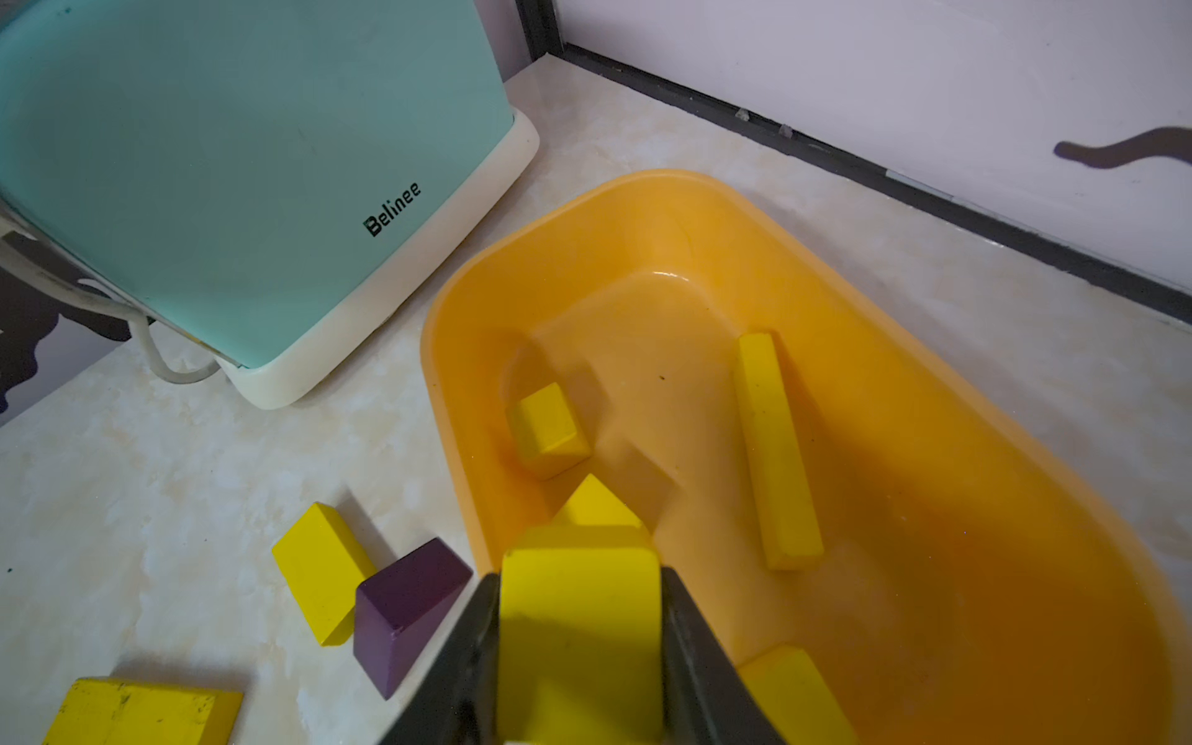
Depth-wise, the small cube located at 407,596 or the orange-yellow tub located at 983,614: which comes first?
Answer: orange-yellow tub
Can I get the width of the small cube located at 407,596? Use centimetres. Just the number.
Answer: 4
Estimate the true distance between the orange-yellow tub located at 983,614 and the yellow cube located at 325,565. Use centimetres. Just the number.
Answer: 27
